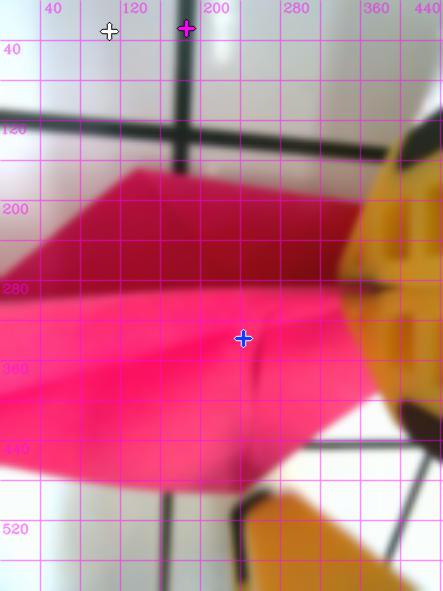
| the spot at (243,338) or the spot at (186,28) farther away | the spot at (243,338) |
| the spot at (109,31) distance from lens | 8.0 cm |
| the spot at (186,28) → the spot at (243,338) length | 7.9 cm |
